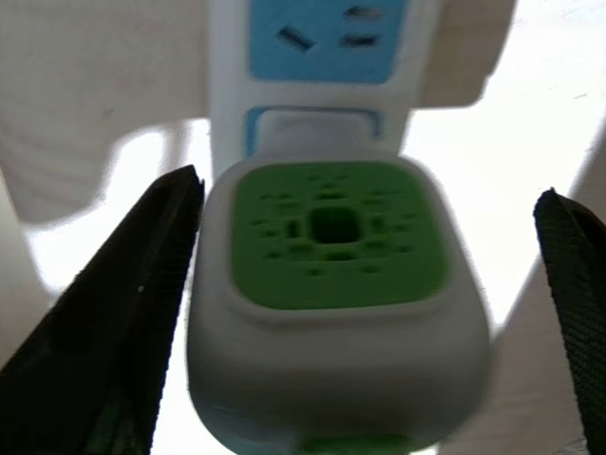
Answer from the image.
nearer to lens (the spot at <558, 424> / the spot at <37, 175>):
the spot at <37, 175>
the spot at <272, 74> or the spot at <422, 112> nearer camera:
the spot at <272, 74>
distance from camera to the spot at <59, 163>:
18.5 centimetres
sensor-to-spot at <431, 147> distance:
19.2 centimetres
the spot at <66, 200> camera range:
19.5 centimetres
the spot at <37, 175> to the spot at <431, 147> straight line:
13.4 centimetres
